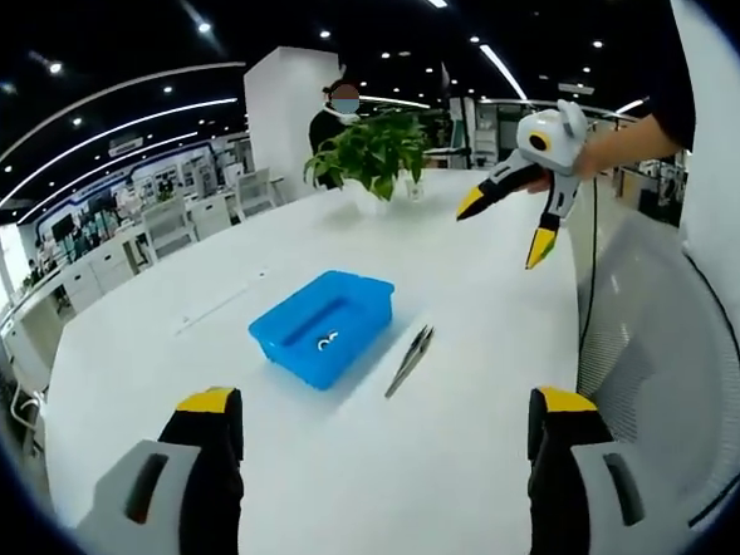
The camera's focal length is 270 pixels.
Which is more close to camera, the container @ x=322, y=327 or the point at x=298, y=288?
It looks like the container @ x=322, y=327 is nearer.

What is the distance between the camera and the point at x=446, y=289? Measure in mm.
419 mm or so.

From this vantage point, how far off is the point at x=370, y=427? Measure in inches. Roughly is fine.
Estimated at 9 in.

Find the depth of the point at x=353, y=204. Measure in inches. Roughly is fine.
The camera is 40 in from the point at x=353, y=204.

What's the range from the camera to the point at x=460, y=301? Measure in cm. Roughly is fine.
38 cm from the camera.

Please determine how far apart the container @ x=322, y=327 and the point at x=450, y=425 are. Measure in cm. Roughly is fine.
I'd say 22 cm.

